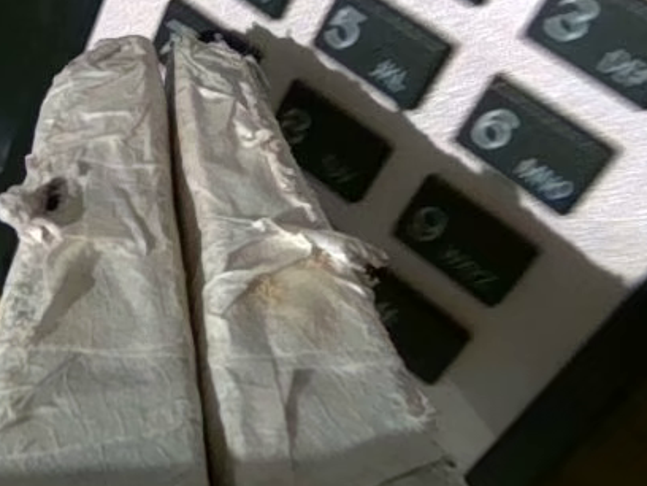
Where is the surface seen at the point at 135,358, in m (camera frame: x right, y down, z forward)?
(-0.015, 0.009, 0.082)

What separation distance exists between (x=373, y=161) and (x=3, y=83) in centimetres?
6.1

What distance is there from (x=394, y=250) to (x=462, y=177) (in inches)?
0.54

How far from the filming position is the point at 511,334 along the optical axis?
0.432 ft

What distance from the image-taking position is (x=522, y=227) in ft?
0.41

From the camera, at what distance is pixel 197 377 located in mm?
85

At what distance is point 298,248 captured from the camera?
95 mm

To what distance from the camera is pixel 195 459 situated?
0.08 m

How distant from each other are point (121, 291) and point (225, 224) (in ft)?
0.04

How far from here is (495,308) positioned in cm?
13.1

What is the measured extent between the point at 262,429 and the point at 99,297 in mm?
18

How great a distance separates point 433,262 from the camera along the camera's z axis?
132 millimetres

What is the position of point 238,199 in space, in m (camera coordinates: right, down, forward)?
(-0.008, -0.004, 0.099)

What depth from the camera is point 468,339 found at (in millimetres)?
134

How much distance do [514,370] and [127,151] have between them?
5.7 cm

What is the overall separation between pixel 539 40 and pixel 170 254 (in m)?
0.05

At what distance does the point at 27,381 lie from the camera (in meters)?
0.08

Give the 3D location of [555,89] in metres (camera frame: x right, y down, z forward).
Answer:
(0.024, -0.017, 0.118)
